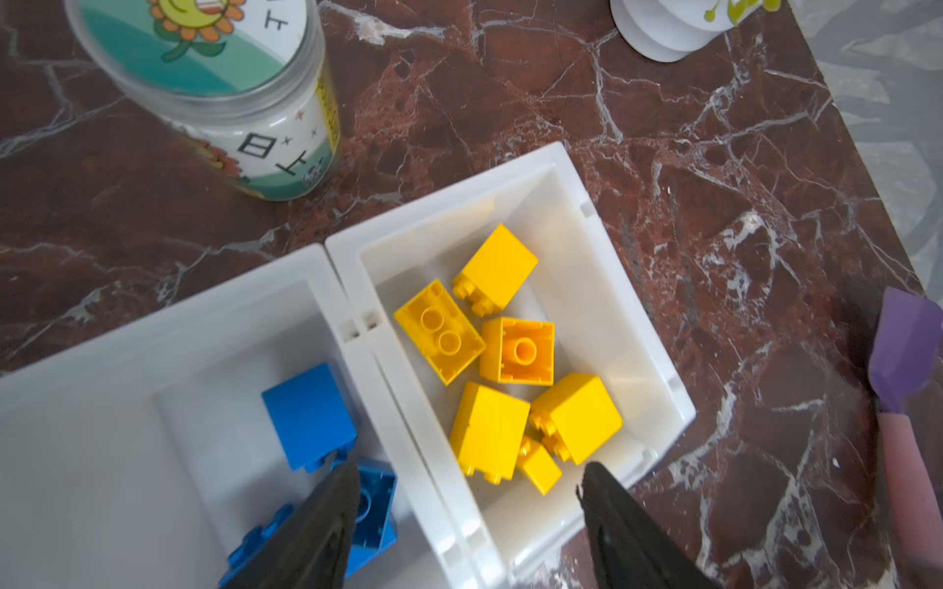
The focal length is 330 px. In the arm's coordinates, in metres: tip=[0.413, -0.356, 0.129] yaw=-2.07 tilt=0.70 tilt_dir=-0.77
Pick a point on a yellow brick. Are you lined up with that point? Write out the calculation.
Yellow brick: pixel (486, 436)
Where the gripper would land if lowered vertically: (446, 452)
Offset right in the picture ≈ 0.029 m
Offset up in the picture ≈ -0.003 m
Picture right, in the arm's axes = (cos(yaw), sin(yaw)) = (cos(-2.07), sin(-2.07)) = (-0.479, -0.878)
Picture up, in the arm's axes = (-sin(yaw), cos(yaw)) = (0.878, -0.479)
Move = offset right · picture right + offset up · picture up = 0.029 · (-0.479, -0.878) + (-0.003) · (0.878, -0.479) = (-0.017, -0.024) m
Goal = tip + move = (0.413, -0.356) + (-0.017, -0.024) = (0.396, -0.380) m
Distance to move = √((-0.017)² + (-0.024)²) = 0.029 m
Lined up (within 0.02 m)? 0.029 ≥ 0.02, so no
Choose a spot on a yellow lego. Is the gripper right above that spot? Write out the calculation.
Yellow lego: pixel (489, 281)
Where the gripper would land if lowered vertically: (446, 452)
Offset right in the picture ≈ 0.031 m
Offset up in the picture ≈ 0.075 m
Picture right, in the arm's axes = (cos(yaw), sin(yaw)) = (cos(-2.07), sin(-2.07)) = (-0.479, -0.878)
Picture up, in the arm's axes = (-sin(yaw), cos(yaw)) = (0.878, -0.479)
Move = offset right · picture right + offset up · picture up = 0.031 · (-0.479, -0.878) + 0.075 · (0.878, -0.479) = (0.051, -0.063) m
Goal = tip + move = (0.413, -0.356) + (0.051, -0.063) = (0.464, -0.419) m
Distance to move = √(0.051² + (-0.063)²) = 0.081 m
Lined up (within 0.02 m)? 0.081 ≥ 0.02, so no
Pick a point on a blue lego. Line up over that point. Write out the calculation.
Blue lego: pixel (316, 430)
Where the gripper would land if lowered vertically: (446, 452)
Offset right in the picture ≈ -0.056 m
Offset up in the picture ≈ 0.002 m
Picture right, in the arm's axes = (cos(yaw), sin(yaw)) = (cos(-2.07), sin(-2.07)) = (-0.479, -0.878)
Picture up, in the arm's axes = (-sin(yaw), cos(yaw)) = (0.878, -0.479)
Move = offset right · picture right + offset up · picture up = -0.056 · (-0.479, -0.878) + 0.002 · (0.878, -0.479) = (0.029, 0.048) m
Goal = tip + move = (0.413, -0.356) + (0.029, 0.048) = (0.442, -0.308) m
Distance to move = √(0.029² + 0.048²) = 0.056 m
Lined up before moving (within 0.02 m)? 0.056 ≥ 0.02, so no
